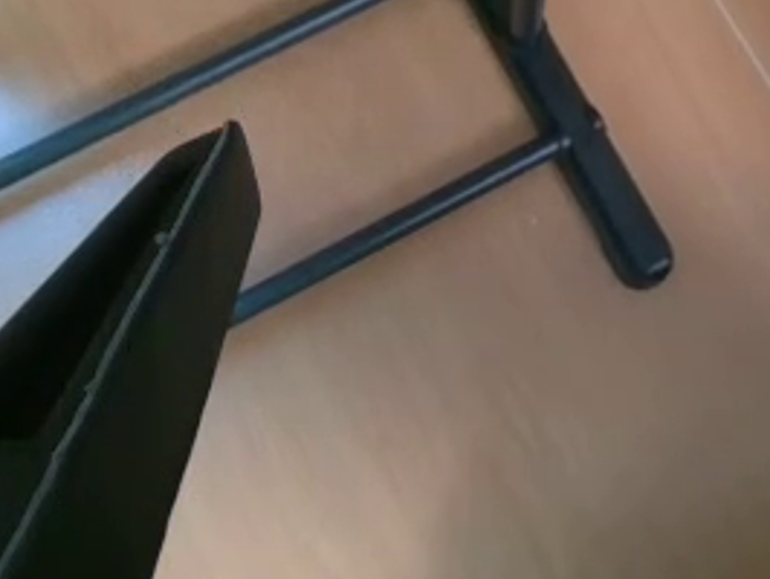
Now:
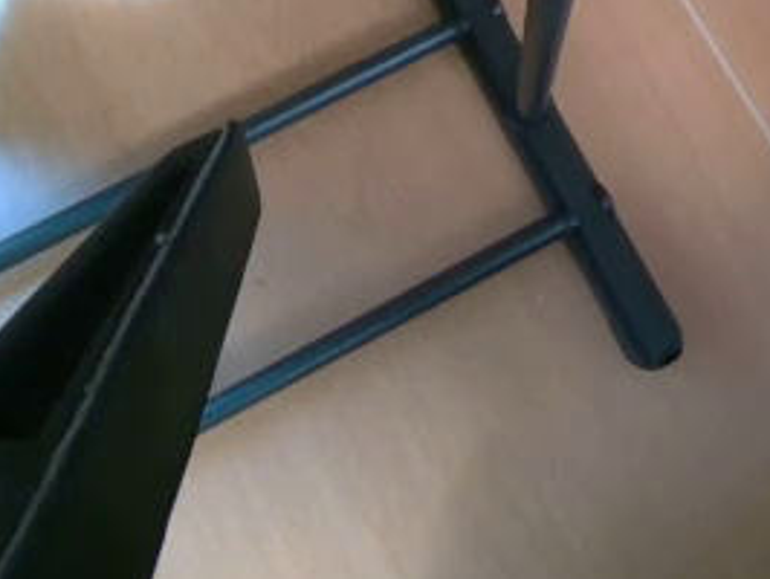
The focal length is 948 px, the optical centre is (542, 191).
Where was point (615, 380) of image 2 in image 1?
[606, 299]
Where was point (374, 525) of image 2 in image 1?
[369, 438]
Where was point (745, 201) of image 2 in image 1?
[734, 127]
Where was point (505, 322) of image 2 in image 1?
[498, 242]
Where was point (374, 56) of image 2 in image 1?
out of view
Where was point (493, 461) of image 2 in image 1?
[486, 377]
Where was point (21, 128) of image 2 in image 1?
[24, 51]
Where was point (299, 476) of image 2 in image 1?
[295, 389]
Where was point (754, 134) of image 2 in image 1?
[743, 63]
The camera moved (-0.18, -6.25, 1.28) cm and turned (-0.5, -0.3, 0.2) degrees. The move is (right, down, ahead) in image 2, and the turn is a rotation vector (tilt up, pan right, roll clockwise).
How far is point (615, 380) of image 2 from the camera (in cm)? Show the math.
In image 1: (606, 299)
Lens distortion: small
Without the rotation = (606, 299) rotated by (0.5, 0.3, -0.2) degrees = (611, 290)
Shift in y = 290 - 380 = -90 px
Pixels from centre = 290 - 191 = 99 px
Depth = (focal length * move down - pixels from centre * move ahead) / shift = (948 * (-6.25) - 99 * 1.28) / (-90) = (-5925 - 126.72) / (-90) = -6051.72 / (-90) = 67.2 cm
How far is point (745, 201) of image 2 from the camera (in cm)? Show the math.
In image 1: (734, 127)
Lens distortion: small
Without the rotation = (734, 127) rotated by (0.5, 0.3, -0.2) degrees = (739, 118)
Shift in y = 118 - 201 = -83 px
Pixels from centre = 118 - 191 = -73 px
Depth = (focal length * move down - pixels from centre * move ahead) / shift = (948 * (-6.25) - (-73) * 1.28) / (-83) = (-5925 - (-93.44)) / (-83) = -5831.56 / (-83) = 70.3 cm
